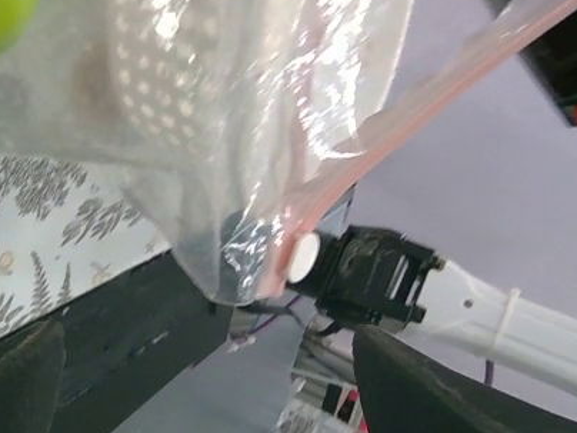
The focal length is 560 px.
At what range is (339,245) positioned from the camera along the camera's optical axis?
0.501 meters

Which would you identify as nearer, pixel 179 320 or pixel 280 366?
pixel 179 320

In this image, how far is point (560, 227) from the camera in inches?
28.07

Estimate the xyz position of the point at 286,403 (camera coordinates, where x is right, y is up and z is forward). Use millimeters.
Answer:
(-3, -297, 875)

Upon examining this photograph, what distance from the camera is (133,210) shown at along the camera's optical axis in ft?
1.020

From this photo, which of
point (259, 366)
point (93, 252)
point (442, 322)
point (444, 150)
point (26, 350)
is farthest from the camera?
point (444, 150)

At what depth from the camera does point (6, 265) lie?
0.751 ft

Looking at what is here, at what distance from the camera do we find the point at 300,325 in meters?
0.781

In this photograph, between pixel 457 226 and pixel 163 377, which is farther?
pixel 457 226

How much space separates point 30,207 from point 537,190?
626 millimetres

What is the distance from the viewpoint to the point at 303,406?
2.893 ft

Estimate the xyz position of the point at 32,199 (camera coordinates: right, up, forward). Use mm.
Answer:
(-111, 8, 233)

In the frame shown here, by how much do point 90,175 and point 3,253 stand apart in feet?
0.198

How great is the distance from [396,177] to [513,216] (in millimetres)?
149

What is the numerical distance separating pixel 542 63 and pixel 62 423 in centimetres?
29.1

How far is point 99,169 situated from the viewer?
0.889 feet

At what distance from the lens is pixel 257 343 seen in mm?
623

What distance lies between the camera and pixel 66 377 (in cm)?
29.4

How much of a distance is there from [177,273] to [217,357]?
0.517 ft

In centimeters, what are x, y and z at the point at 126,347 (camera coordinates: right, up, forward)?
(-10.5, -8.5, 34.7)

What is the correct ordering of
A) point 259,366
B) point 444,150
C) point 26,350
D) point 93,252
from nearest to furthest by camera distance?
1. point 26,350
2. point 93,252
3. point 259,366
4. point 444,150

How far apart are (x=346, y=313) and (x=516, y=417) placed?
39.0 cm

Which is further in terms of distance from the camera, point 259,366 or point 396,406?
point 259,366
